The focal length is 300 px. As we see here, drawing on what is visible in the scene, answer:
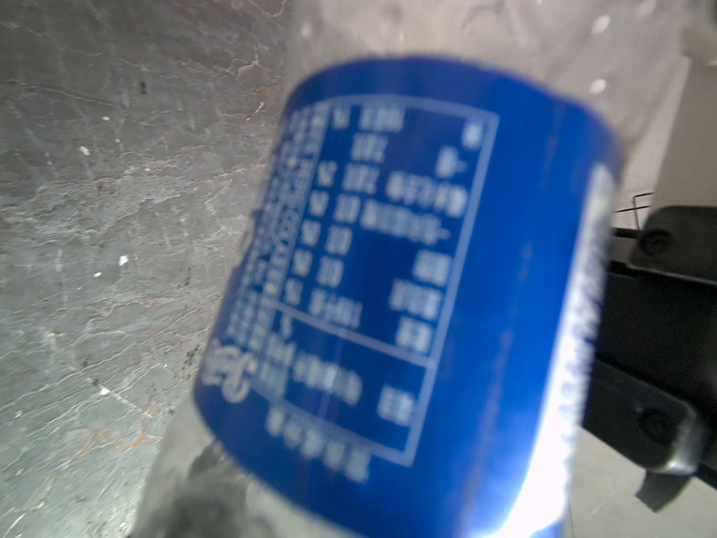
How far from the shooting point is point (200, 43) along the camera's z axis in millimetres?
248

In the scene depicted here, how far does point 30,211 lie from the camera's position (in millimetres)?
158

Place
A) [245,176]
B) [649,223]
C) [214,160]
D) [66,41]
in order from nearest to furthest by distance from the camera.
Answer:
[649,223] → [66,41] → [214,160] → [245,176]

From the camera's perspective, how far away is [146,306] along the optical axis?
20.4 cm

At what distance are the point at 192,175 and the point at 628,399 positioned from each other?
279 millimetres

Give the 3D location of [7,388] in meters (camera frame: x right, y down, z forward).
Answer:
(-0.186, 0.059, 0.149)

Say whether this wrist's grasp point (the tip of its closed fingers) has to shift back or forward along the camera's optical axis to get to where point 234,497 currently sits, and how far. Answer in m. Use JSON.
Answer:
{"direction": "back", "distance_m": 0.032}

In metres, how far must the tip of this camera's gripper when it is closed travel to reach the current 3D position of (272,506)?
0.040

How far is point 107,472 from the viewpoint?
0.598 feet

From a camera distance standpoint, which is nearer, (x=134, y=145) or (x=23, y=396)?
(x=23, y=396)

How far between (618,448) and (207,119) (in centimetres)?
31.1

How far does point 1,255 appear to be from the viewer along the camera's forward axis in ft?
0.487

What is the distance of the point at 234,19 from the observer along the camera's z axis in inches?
11.02

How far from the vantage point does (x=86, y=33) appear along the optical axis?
182 millimetres

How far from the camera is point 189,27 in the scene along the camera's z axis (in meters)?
0.241

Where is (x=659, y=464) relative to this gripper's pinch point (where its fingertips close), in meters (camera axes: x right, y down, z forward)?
(0.084, 0.000, -0.011)

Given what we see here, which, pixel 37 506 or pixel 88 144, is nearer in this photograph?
pixel 37 506

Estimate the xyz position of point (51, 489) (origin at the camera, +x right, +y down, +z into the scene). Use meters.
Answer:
(-0.172, 0.115, 0.161)

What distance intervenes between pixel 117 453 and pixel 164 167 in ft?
0.612

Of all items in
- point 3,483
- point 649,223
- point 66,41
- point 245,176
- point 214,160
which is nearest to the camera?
point 649,223

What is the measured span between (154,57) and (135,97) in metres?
0.038

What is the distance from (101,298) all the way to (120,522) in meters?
0.132

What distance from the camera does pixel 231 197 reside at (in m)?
0.265

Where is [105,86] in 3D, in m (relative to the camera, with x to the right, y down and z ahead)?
(-0.175, -0.118, 0.190)

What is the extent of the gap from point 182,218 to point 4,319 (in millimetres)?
113

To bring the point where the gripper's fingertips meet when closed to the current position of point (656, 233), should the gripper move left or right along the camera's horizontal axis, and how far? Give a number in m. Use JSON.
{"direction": "right", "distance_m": 0.096}

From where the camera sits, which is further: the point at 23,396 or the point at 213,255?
the point at 213,255
